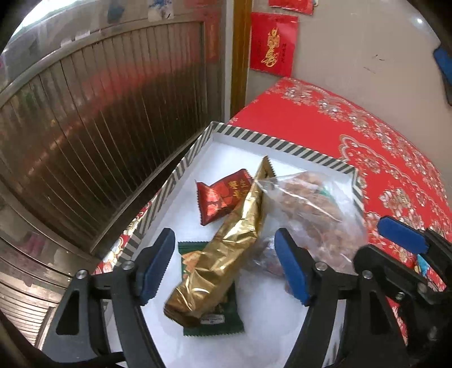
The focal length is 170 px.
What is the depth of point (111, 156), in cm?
32.8
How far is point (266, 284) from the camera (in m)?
0.146
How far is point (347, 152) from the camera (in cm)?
27.2
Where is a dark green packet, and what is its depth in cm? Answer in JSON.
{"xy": [223, 321], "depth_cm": 11.7}
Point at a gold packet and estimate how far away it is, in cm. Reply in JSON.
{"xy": [198, 294], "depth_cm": 10.5}
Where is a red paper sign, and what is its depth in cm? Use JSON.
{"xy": [276, 51], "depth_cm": 47.0}
